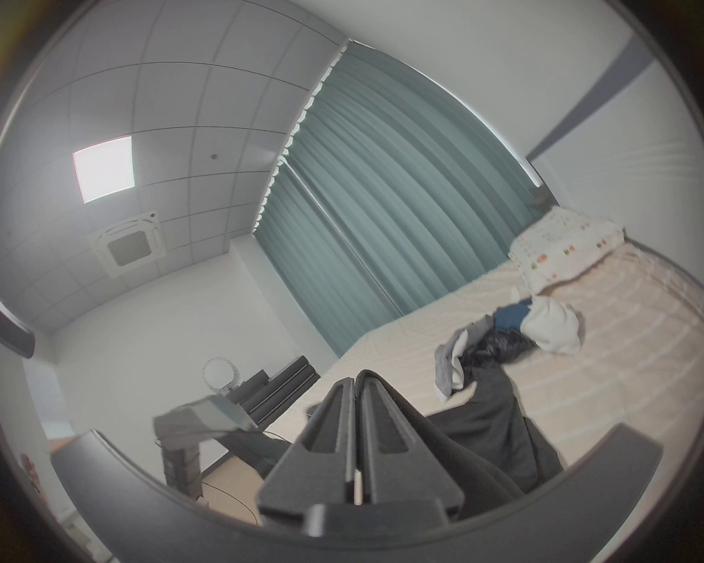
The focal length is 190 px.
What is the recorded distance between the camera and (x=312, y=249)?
255.2 cm

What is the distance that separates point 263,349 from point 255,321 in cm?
50.0

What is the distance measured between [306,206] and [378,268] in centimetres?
122.2

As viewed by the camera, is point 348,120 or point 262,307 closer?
point 348,120

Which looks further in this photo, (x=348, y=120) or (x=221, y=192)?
(x=221, y=192)

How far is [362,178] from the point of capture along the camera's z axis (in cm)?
174.4

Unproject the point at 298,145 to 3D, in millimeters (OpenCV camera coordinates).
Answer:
(-660, -1696, 2016)

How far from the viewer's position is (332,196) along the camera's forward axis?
202.8 cm

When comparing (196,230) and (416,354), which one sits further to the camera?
(196,230)

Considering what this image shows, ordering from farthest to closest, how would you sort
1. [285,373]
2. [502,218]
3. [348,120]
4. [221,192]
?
1. [285,373]
2. [221,192]
3. [348,120]
4. [502,218]

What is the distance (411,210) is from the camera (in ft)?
5.298

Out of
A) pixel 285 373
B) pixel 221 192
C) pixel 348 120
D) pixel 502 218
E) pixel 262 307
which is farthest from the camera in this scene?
pixel 262 307

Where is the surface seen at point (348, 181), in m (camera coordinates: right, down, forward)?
(-0.028, -1.041, 1.848)

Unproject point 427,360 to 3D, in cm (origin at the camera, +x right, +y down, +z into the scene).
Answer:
(33.4, 34.6, 76.4)

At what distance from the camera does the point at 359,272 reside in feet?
7.277

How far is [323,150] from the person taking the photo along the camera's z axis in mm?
1855

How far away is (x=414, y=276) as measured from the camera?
72.61 inches

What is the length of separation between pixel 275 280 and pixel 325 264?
122.8cm

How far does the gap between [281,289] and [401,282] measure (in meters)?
2.139

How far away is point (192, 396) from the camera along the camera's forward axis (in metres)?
1.957

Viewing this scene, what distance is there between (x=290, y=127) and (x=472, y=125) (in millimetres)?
2023

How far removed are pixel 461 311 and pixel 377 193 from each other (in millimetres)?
1324

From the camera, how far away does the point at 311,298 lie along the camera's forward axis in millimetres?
2974
